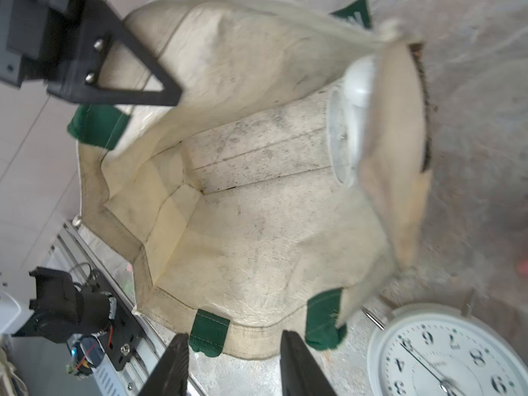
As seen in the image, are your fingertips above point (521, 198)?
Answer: no
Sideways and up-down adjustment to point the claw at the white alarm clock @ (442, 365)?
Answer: 6.5 inches to the right; 4.9 inches down
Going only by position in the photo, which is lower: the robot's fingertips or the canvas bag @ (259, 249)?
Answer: the robot's fingertips
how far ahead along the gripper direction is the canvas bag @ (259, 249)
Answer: 9.0 inches
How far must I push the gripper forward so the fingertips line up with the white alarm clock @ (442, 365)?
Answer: 2.7 inches
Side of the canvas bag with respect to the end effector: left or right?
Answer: right
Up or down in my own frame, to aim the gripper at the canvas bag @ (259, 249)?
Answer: down
